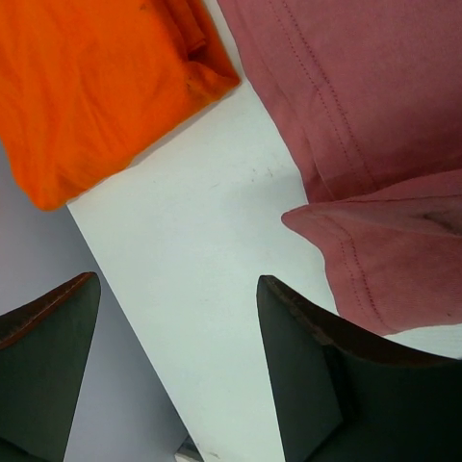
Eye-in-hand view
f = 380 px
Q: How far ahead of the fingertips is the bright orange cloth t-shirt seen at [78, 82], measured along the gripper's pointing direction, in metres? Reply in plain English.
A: Along the tool axis, the bright orange cloth t-shirt seen at [78, 82] sits beyond the tool tip by 0.157 metres.
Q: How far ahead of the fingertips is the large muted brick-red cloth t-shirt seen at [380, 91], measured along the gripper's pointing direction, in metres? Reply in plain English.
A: Along the tool axis, the large muted brick-red cloth t-shirt seen at [380, 91] sits beyond the tool tip by 0.064 metres.
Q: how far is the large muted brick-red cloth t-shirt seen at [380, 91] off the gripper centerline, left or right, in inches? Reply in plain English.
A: Laterally, the large muted brick-red cloth t-shirt seen at [380, 91] lies away from the gripper tips by 3.3 inches right.
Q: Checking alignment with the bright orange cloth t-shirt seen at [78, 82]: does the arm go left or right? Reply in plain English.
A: The side of the gripper that the bright orange cloth t-shirt seen at [78, 82] is on is the left.
